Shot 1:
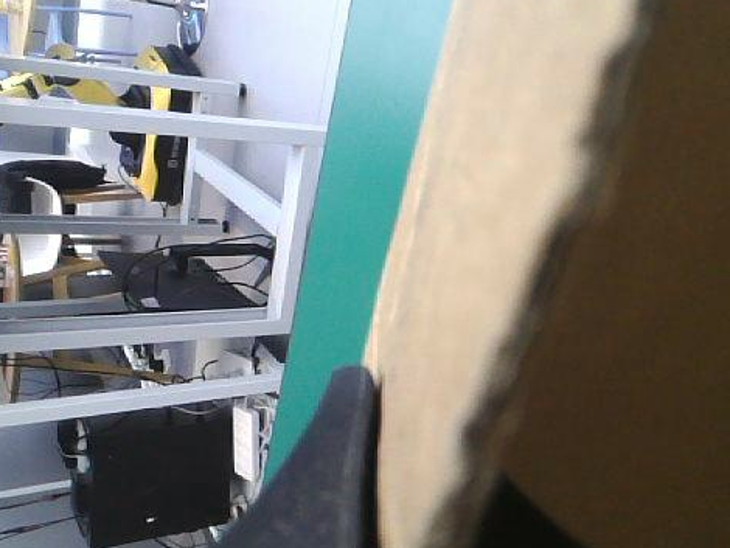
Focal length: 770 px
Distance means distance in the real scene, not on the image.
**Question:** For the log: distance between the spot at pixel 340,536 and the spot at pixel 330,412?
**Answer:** 0.03 m

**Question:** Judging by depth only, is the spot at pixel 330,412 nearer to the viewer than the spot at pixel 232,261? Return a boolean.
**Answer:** true

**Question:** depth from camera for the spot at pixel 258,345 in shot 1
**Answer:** 3.34 m

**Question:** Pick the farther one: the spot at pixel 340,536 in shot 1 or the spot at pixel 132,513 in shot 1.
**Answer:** the spot at pixel 132,513 in shot 1

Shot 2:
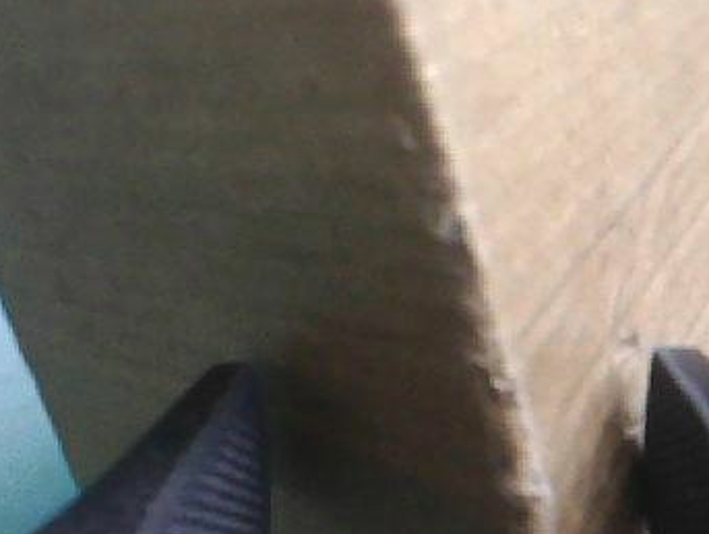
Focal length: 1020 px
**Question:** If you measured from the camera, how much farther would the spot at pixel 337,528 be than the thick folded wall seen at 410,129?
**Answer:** 0.04 m

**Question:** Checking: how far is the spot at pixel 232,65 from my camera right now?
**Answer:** 0.10 m

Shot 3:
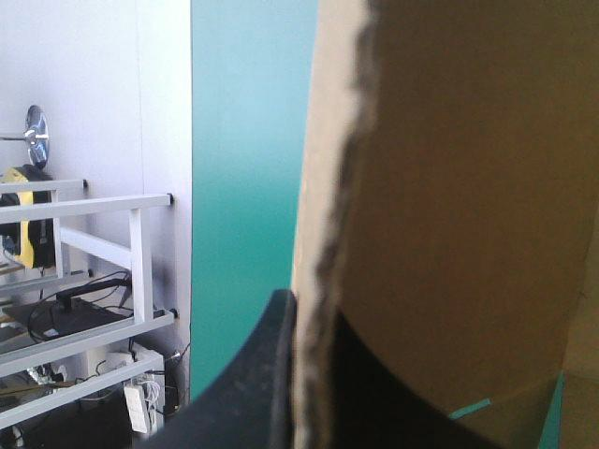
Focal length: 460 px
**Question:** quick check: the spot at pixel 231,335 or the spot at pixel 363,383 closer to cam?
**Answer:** the spot at pixel 363,383

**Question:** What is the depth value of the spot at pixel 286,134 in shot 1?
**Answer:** 2.81 m

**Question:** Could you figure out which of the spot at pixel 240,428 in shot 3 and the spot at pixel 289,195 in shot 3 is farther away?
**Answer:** the spot at pixel 289,195 in shot 3

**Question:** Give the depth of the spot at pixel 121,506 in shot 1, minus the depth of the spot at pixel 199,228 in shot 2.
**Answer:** 2.80 m

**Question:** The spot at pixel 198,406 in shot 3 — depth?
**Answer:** 0.07 m

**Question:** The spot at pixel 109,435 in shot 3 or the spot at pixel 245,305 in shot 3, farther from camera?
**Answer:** the spot at pixel 109,435 in shot 3

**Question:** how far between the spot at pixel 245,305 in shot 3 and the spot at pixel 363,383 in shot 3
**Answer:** 0.44 m

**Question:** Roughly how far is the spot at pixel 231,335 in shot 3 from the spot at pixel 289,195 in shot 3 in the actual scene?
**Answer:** 0.20 m

